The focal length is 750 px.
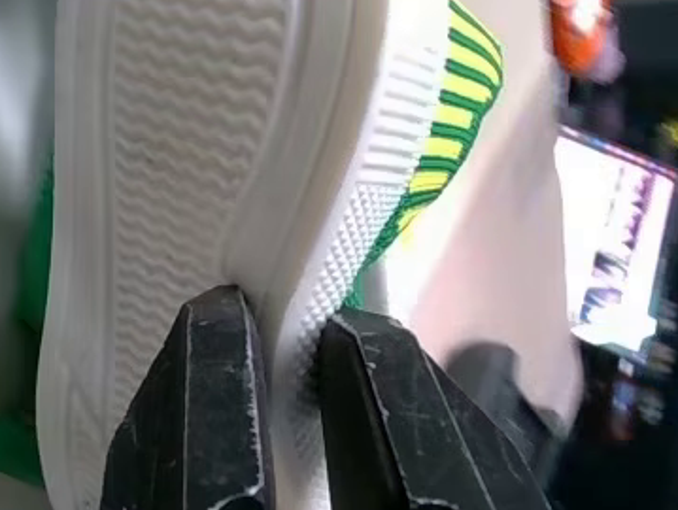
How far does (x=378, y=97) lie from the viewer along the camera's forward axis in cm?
8.2

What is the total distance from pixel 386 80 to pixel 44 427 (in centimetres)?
10.0

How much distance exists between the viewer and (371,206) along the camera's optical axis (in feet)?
0.292

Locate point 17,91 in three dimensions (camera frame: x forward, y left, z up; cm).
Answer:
(18.5, 8.3, 4.3)

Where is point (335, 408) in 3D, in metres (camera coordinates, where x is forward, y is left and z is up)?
(0.085, 0.001, -0.018)

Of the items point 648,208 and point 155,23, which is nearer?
point 155,23

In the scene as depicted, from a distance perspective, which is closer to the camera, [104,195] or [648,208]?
[104,195]

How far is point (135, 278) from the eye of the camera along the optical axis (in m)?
0.109

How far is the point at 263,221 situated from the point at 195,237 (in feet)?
0.042

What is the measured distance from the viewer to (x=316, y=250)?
3.42 inches

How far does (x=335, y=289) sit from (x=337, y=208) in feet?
0.036

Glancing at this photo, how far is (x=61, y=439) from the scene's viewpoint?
135 millimetres

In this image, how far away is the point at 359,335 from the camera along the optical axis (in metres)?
0.085

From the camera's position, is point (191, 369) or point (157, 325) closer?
point (191, 369)

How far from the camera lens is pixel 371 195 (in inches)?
3.47

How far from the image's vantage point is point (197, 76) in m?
0.090

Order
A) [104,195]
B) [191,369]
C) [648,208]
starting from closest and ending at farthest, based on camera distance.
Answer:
[191,369] → [104,195] → [648,208]

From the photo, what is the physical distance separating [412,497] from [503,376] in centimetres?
46.0

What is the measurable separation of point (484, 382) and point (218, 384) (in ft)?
1.384

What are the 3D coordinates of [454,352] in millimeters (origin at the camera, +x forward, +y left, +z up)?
(508, -75, -65)

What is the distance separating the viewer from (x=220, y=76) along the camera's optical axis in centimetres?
8.8

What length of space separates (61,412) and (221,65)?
0.078 m

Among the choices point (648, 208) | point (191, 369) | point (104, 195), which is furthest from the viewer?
point (648, 208)
